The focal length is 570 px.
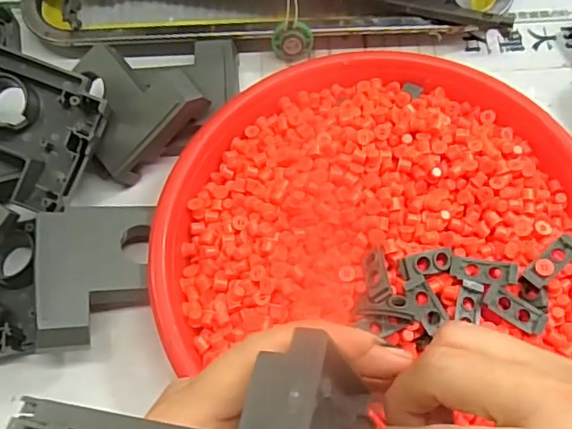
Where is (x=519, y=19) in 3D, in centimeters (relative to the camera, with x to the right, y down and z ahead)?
(17.1, -14.2, 41.3)

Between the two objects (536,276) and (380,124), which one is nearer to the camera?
(536,276)

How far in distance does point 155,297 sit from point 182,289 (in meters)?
0.018

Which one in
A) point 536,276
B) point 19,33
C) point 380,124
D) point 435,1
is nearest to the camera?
point 536,276

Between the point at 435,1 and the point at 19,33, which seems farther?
the point at 19,33

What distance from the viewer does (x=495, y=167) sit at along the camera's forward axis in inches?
12.92

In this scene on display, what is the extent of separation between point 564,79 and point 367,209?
0.183 metres

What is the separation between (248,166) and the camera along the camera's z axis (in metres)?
0.347

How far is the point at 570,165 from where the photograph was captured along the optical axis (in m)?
0.329

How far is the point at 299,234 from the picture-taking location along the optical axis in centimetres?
32.5

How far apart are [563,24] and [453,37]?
8.0 centimetres

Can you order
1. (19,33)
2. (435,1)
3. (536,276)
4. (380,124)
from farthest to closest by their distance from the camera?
(19,33) → (435,1) → (380,124) → (536,276)

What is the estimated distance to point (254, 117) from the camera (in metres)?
0.365

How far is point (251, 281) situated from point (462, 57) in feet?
0.739

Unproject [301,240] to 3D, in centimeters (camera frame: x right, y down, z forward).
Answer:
(0.9, 1.5, 32.5)

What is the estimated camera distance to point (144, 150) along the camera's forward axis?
13.86 inches

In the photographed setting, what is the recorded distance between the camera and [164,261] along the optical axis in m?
0.318

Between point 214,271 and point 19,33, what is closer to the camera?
point 214,271

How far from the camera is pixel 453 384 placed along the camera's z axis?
0.585 ft

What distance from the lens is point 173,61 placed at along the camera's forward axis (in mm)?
384

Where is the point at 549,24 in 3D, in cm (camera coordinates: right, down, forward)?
(19.1, -13.8, 40.8)

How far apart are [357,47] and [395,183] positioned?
133 mm

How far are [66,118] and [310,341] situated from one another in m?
0.248
